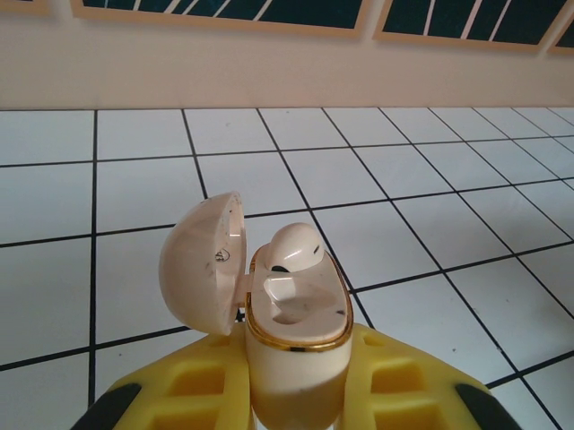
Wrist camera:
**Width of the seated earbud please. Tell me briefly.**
Something like 0.6 in.

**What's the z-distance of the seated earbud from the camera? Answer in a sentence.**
It's roughly 3.4 in from the lens.

